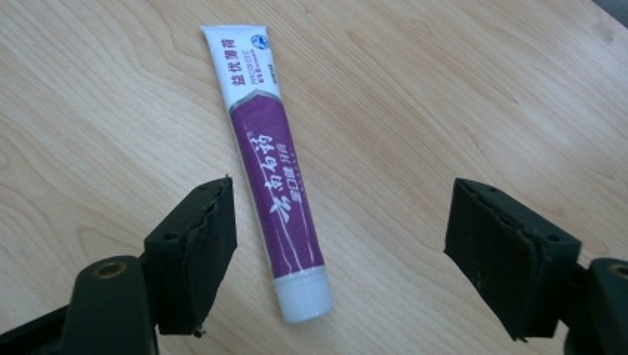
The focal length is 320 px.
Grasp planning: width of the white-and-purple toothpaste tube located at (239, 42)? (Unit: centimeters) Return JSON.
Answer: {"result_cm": 2.9}
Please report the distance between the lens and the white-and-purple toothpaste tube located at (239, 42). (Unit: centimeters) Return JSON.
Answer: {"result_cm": 21.2}
